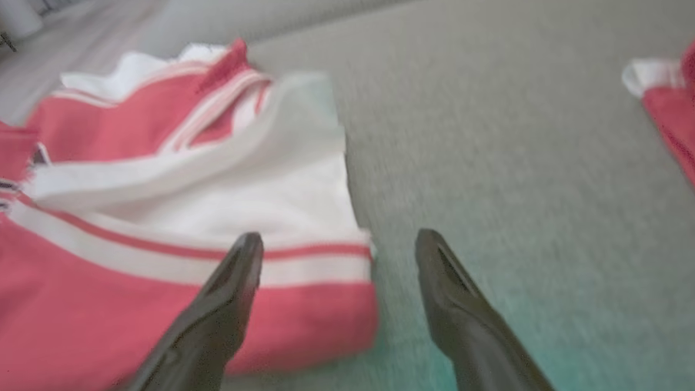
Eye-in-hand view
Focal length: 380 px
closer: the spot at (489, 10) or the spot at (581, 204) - The spot at (581, 204).
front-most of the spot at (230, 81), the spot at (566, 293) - The spot at (566, 293).
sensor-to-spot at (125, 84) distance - 28.0 centimeters.
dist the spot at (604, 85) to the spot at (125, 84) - 30.4 centimeters.
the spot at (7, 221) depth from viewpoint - 15.5 centimeters.
